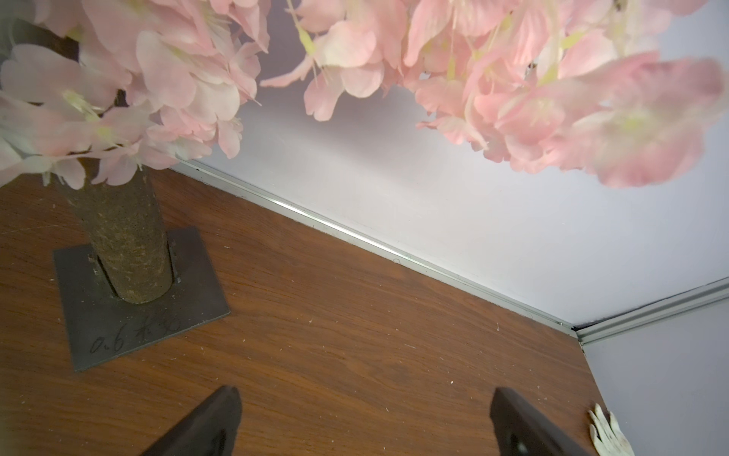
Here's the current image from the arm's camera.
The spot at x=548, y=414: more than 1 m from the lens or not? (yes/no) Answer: no
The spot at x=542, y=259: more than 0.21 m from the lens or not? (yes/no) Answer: yes
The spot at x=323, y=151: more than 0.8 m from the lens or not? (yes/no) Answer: no
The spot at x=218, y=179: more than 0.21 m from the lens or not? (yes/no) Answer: yes
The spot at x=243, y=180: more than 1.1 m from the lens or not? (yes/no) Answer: no
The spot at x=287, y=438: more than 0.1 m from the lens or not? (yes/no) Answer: yes
